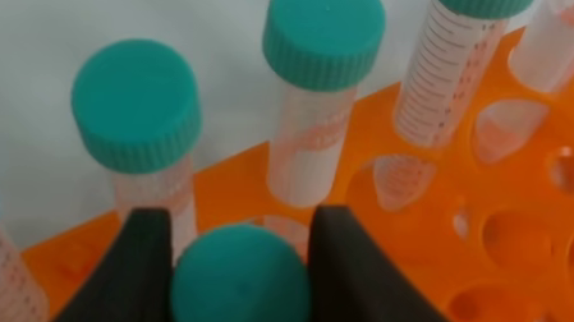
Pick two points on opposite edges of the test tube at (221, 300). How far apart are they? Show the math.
Real size ≈ 1.9 cm
Endpoints: (171, 300), (310, 300)
Size in the image = 310 - 171 = 139 px
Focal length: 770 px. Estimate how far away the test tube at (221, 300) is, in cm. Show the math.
Depth = focal length * real size / size in the image = 770 * 1.9 / 139 = 10.5 cm
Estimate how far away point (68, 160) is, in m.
0.259
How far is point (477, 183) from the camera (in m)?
0.199
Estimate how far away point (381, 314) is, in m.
0.083
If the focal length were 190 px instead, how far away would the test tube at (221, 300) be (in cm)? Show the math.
Depth = focal length * real size / size in the image = 190 * 1.9 / 139 = 2.6 cm
